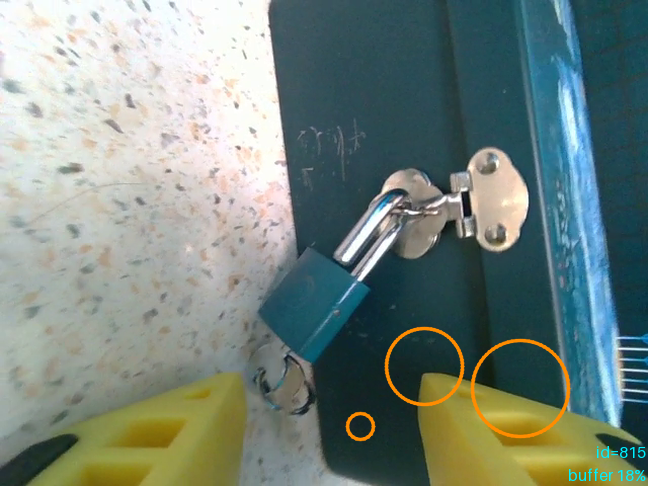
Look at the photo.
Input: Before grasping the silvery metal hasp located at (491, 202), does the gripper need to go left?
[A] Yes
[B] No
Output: B
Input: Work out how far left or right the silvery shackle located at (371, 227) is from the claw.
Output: right: 1.0 centimetres
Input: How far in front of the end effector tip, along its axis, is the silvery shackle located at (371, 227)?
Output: 2.5 centimetres
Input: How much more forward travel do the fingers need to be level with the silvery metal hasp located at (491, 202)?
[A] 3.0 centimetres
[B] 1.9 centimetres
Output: B
